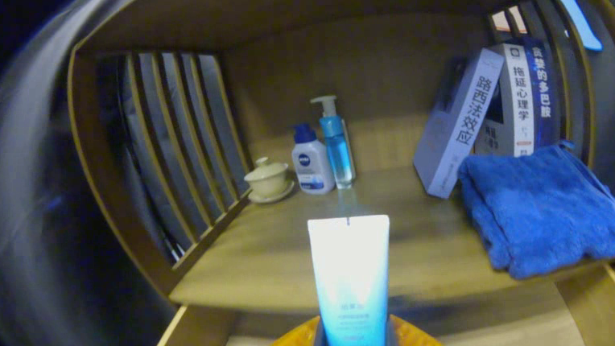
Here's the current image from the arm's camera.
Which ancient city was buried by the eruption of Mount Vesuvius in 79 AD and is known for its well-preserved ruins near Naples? The ancient city was Pompeii.
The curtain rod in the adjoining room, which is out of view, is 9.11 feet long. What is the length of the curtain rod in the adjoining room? 9.11 feet
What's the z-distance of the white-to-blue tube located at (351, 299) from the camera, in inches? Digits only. 4.2
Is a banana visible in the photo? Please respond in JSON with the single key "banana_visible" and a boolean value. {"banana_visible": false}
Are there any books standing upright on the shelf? Yes, several books are standing upright on the right side of the shelf.
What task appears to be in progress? Moving a tube of toiletry product with the gripper
